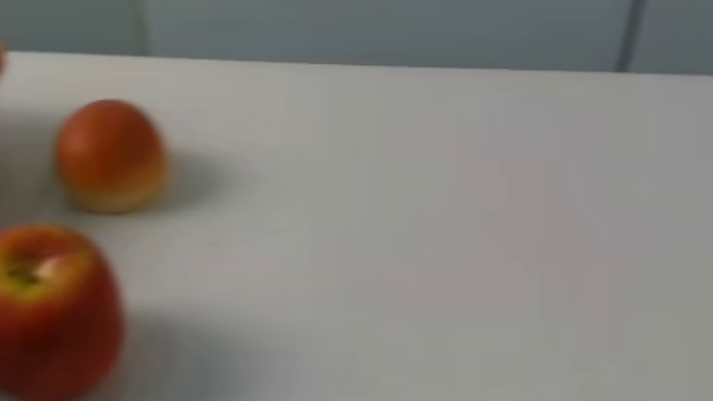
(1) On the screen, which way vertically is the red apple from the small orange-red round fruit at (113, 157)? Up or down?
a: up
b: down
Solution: b
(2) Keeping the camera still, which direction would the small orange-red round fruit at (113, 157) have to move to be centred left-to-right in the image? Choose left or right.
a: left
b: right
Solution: b
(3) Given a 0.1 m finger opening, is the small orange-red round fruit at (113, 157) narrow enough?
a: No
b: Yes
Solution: b
